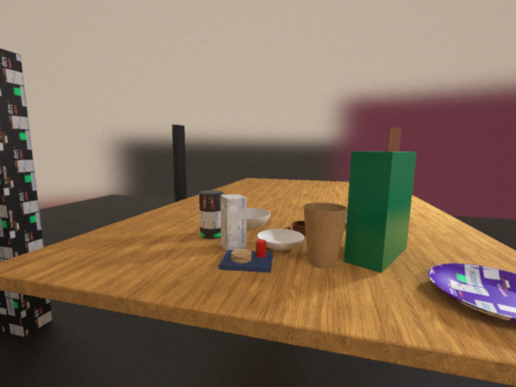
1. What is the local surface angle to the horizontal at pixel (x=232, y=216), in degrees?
Approx. 90°
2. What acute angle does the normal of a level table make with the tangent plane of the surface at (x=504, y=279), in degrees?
Approx. 61°
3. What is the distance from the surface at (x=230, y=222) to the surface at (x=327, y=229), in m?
Approx. 0.219 m
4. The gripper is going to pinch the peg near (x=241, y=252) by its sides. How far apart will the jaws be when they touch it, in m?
Approx. 0.041 m
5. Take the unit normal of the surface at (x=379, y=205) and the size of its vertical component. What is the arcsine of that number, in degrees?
Approx. 0°
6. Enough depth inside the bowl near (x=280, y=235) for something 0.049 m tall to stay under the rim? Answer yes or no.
No
